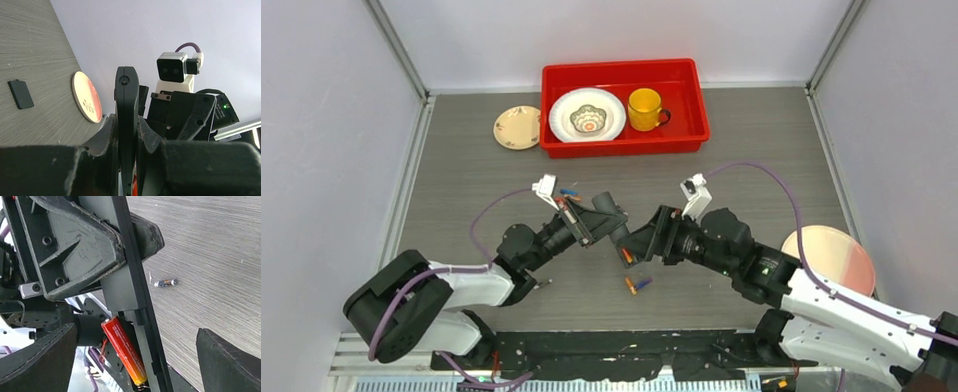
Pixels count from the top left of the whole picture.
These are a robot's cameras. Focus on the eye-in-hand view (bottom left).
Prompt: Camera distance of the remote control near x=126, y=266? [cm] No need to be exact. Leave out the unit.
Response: 14

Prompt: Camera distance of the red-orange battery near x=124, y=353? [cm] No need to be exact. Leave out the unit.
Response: 16

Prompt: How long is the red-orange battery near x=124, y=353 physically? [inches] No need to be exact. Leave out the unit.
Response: 2

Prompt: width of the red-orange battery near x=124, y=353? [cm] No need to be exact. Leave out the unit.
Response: 1

